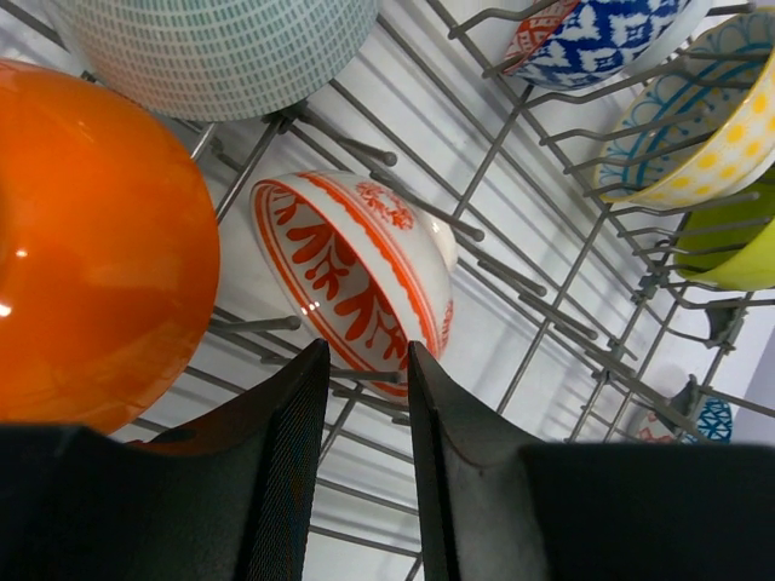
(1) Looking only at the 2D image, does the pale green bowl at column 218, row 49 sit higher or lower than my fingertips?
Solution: In the 2D image, the pale green bowl at column 218, row 49 appears higher than the fingertips.
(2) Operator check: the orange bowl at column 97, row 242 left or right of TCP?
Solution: Hmm, left.
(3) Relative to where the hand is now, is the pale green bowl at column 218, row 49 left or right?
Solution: My answer: left.
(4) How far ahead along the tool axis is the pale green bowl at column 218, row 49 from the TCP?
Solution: Looks like 5.3 cm.
